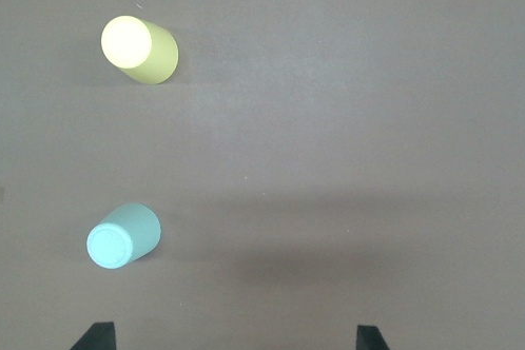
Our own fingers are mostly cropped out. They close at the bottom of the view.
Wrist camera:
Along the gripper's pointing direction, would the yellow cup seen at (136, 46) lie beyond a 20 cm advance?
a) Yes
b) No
a) Yes
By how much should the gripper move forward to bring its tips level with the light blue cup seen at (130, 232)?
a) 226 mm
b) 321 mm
b) 321 mm
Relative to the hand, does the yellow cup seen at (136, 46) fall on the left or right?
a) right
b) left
b) left
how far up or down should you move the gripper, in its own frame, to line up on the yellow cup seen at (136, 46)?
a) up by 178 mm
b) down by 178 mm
a) up by 178 mm
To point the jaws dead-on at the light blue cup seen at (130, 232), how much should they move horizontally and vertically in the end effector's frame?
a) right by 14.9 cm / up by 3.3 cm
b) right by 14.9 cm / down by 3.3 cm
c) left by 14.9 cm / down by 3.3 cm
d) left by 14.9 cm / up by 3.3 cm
c) left by 14.9 cm / down by 3.3 cm
